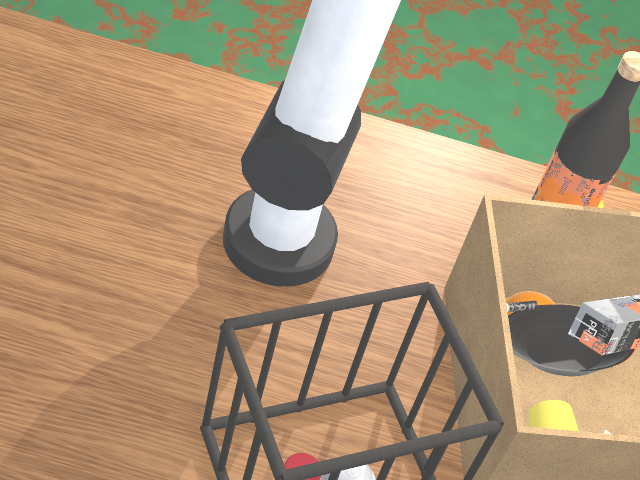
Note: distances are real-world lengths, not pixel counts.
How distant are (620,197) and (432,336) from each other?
0.383 metres

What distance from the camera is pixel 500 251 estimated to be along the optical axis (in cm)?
134.2

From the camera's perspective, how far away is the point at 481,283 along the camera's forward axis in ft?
4.104

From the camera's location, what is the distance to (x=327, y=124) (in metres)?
1.195

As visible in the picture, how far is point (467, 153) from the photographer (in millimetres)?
1564

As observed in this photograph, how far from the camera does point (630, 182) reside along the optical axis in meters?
2.583

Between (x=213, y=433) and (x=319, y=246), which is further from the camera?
(x=319, y=246)

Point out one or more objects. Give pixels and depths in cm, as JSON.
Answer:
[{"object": "battery", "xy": [522, 306], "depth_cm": 129.2}, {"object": "bottle", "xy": [593, 143], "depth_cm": 132.1}]

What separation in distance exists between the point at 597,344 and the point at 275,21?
1.722 metres

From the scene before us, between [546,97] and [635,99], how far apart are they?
9.03 inches

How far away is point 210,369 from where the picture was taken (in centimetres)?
126.9

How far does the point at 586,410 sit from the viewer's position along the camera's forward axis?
1.321m

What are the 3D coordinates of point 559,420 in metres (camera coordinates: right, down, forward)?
(0.254, 0.191, 1.232)

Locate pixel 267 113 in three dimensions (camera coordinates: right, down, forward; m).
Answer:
(-0.056, -0.136, 1.250)

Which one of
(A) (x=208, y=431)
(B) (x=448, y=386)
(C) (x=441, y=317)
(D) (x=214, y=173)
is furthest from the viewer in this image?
(D) (x=214, y=173)

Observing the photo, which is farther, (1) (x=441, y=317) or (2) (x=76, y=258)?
(2) (x=76, y=258)

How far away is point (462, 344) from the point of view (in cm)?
110.7

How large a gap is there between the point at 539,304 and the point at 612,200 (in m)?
0.308
